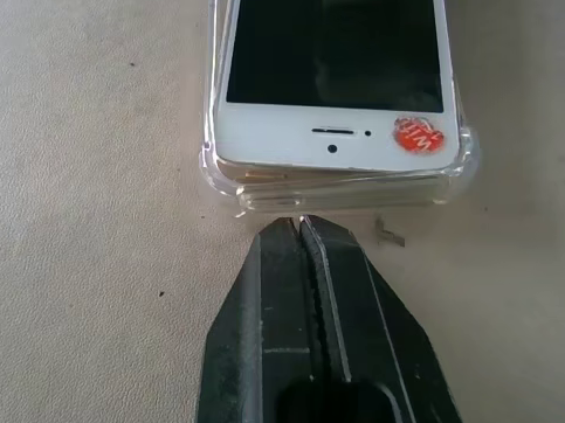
In this photo, does point (124, 64) lie less than 30 cm from the point the shot was taken from? True or false?
=> true
What's the distance from my viewpoint to the small red sticker at (419, 134)? Tell me briefly.
=> The range from the camera to the small red sticker at (419, 134) is 10.4 cm.
checking depth order, point (222, 346) or point (448, 216) nearer the camera? Tell me briefly.
=> Comparing how far point (222, 346) and point (448, 216) are from the camera, the nearer is point (222, 346).
